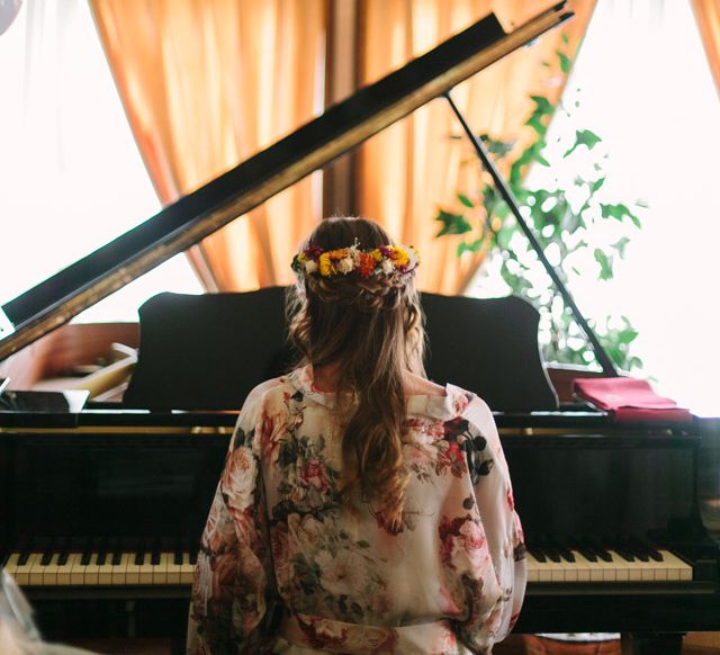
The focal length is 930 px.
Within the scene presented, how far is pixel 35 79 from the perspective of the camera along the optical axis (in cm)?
427

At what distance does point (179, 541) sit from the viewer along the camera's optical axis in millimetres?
2195

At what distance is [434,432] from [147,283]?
9.98 ft

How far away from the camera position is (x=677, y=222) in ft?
15.1

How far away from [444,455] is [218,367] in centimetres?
94

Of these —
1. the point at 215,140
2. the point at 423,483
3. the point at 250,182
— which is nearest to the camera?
the point at 423,483

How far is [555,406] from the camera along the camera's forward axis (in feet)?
8.04

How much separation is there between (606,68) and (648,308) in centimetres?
120

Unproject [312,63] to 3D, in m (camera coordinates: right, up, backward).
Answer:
(-0.22, 1.23, -4.34)

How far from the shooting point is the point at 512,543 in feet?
6.02

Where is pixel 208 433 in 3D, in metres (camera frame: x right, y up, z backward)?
(-0.36, -0.25, -2.21)

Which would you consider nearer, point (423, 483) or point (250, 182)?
point (423, 483)

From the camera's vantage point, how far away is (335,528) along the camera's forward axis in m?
1.64

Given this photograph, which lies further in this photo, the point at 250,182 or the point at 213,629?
the point at 250,182

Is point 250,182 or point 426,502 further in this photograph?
point 250,182

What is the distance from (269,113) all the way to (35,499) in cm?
260

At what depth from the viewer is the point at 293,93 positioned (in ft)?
14.2

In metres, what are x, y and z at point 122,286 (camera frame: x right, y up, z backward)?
(-0.50, 0.09, -1.96)

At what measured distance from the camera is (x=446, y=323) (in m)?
2.51

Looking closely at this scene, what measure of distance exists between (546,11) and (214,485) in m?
1.39

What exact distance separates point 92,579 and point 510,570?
0.93m

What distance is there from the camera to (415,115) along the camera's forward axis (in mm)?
4398

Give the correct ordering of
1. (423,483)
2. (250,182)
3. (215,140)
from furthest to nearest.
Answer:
(215,140) > (250,182) > (423,483)
